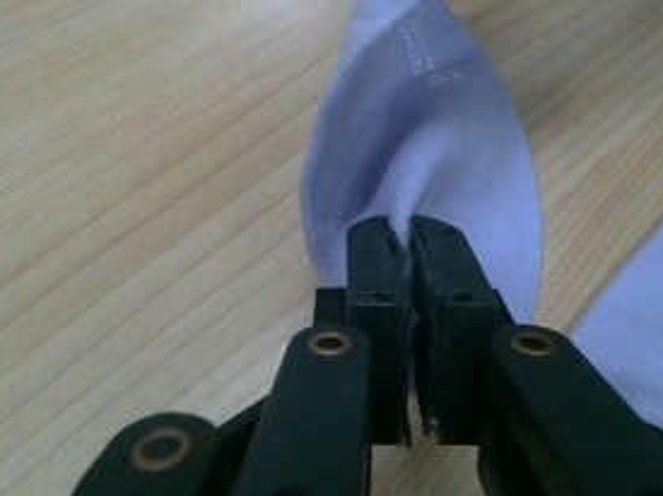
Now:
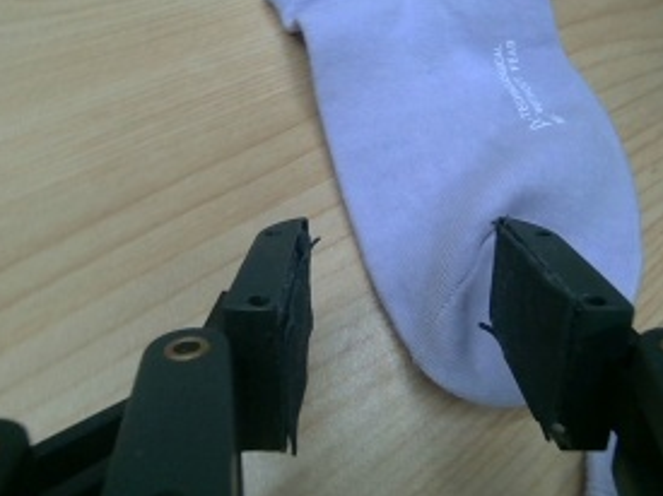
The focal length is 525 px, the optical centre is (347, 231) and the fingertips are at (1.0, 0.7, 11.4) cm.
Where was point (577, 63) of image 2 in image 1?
[487, 26]
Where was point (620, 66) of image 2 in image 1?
[532, 22]
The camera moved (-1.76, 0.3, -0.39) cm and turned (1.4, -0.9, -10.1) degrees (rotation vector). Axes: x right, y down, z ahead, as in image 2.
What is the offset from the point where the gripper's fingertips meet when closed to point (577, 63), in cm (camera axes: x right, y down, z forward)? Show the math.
Same point in image 1: (487, 26)
Lens distortion: small
Without the rotation = (487, 26) rotated by (-1.4, 0.9, 10.1) degrees = (527, 68)
Parallax in x = 527 - 577 = -50 px
Pixels from centre = 527 - 347 = 180 px
Depth = (focal length * move right - pixels from centre * move ahead) / parallax = (525 * (-1.76) - 180 * (-0.39)) / (-50) = (-924 - (-70.2)) / (-50) = -853.8 / (-50) = 17.1 cm
Right of the camera = (x - centre x) * depth / focal length = (577 - 347) * 17.1 / 525 = 7.5 cm
Down from the camera = (y - centre y) * depth / focal length = (63 - 231) * 17.1 / 525 = -5.5 cm
Offset = (right, down, depth) - fingertips = (7.5, -5.5, 17.1) - (1.0, 0.7, 11.4) = (6.5, -6.2, 5.7) cm
If I closed now, would that point be between the fingertips? no
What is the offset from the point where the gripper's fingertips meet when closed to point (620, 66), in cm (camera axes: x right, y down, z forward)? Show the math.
Same point in image 1: (532, 22)
Lens distortion: small
Without the rotation = (532, 22) rotated by (-1.4, 0.9, 10.1) degrees = (572, 72)
Parallax in x = 572 - 620 = -48 px
Pixels from centre = 572 - 347 = 225 px
Depth = (focal length * move right - pixels from centre * move ahead) / parallax = (525 * (-1.76) - 225 * (-0.39)) / (-48) = (-924 - (-87.75)) / (-48) = -836.25 / (-48) = 17.4 cm
Right of the camera = (x - centre x) * depth / focal length = (620 - 347) * 17.4 / 525 = 9.0 cm
Down from the camera = (y - centre y) * depth / focal length = (66 - 231) * 17.4 / 525 = -5.5 cm
Offset = (right, down, depth) - fingertips = (9.0, -5.5, 17.4) - (1.0, 0.7, 11.4) = (8.0, -6.2, 6.0) cm
If I closed now, would that point be between the fingertips? no
